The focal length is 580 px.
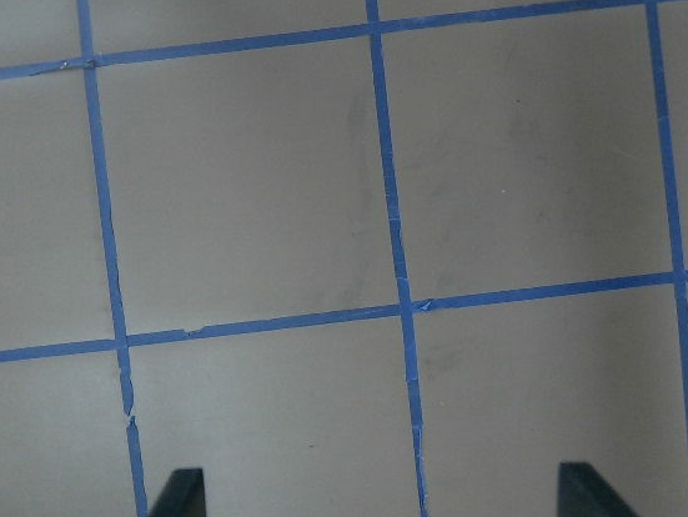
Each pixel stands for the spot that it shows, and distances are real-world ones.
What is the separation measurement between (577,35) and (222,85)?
30.2cm

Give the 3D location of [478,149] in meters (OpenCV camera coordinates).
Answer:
(0.114, -0.092, 0.495)

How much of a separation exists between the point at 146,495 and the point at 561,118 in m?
0.48

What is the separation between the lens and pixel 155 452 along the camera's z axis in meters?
0.49

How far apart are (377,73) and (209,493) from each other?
1.265ft

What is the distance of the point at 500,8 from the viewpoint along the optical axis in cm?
49.4

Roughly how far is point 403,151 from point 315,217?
0.09 m

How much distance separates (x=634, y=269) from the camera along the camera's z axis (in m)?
0.50

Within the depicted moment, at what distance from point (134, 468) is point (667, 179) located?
1.698 feet

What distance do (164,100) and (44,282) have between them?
18.4 centimetres

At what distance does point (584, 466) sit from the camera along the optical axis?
0.466 feet

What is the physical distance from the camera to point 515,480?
499 mm

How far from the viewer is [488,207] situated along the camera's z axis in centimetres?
49.6

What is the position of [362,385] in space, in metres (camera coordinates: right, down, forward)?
(0.016, 0.108, 0.494)

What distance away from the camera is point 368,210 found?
0.49 m

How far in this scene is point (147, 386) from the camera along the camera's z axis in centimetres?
48.8

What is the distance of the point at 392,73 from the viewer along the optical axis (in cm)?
49.2

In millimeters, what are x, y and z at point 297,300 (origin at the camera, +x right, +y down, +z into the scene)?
(-39, 36, 492)
